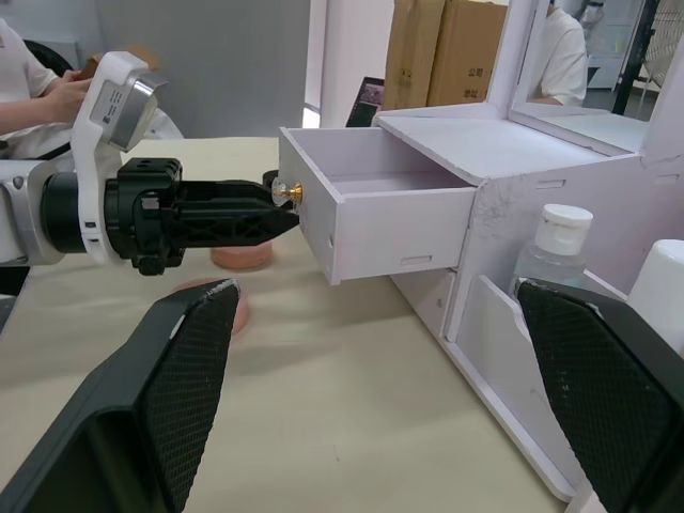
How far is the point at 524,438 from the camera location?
0.207 m

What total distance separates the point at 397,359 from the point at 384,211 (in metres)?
0.104

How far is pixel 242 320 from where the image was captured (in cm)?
28.0

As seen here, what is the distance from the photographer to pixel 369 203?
0.211 meters

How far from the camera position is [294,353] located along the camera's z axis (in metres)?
0.264

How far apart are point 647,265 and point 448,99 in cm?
49.9

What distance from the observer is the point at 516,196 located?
233 millimetres

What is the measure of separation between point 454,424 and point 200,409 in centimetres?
18.5

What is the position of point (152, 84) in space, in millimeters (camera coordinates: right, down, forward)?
(-99, -88, 215)

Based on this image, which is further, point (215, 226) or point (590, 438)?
point (215, 226)

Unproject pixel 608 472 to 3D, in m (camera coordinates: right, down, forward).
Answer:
(0.045, 0.037, 0.070)

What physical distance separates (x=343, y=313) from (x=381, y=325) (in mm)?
28

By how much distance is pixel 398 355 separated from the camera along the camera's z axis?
27.0 centimetres

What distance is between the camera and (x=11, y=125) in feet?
3.049

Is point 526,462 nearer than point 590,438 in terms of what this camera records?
No

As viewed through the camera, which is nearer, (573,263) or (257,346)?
(573,263)

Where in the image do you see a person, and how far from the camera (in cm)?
(32, 87), 114.5 cm

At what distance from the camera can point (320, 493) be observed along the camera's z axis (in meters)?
0.187
